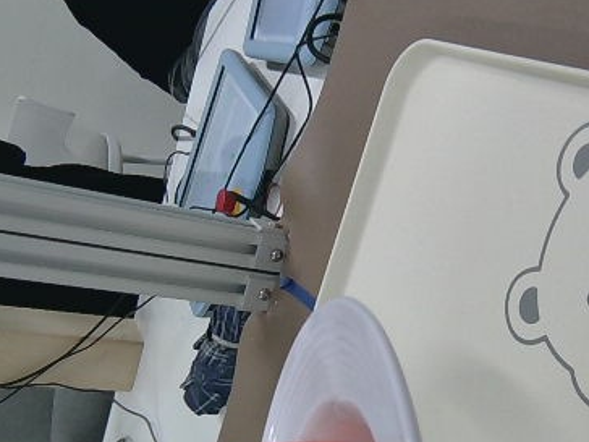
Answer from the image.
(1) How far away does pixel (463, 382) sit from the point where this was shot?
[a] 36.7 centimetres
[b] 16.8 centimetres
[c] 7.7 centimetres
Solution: [a] 36.7 centimetres
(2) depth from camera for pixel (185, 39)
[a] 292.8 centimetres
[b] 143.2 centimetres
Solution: [b] 143.2 centimetres
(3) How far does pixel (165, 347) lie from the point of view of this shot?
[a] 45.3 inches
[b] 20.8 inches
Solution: [a] 45.3 inches
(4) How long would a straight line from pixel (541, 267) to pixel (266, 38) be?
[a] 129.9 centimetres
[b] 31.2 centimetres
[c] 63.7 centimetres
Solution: [c] 63.7 centimetres
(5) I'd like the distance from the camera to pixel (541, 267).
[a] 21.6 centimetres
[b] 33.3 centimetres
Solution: [b] 33.3 centimetres
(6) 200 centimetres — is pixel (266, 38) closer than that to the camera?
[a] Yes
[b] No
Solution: [a] Yes
